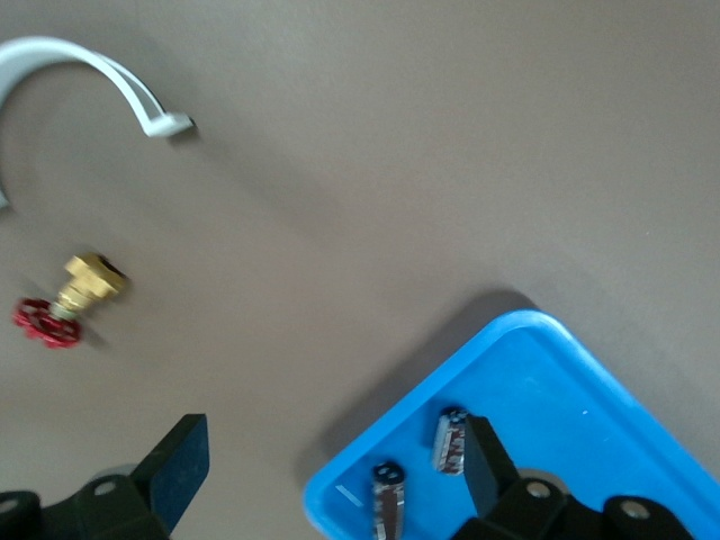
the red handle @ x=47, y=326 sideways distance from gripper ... Left 23.8 cm.
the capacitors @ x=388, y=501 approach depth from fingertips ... 18.1 cm.
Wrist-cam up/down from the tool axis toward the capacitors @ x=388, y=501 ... Down.
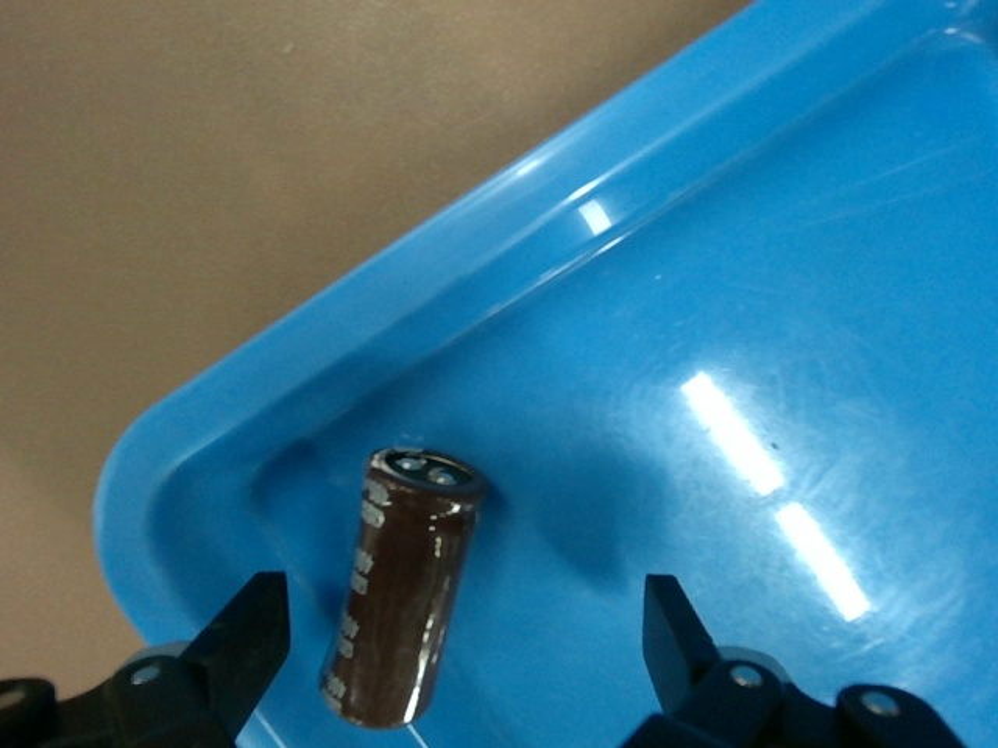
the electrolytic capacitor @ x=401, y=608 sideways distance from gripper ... Left 1.3 cm.
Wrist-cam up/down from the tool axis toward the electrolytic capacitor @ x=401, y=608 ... Up.
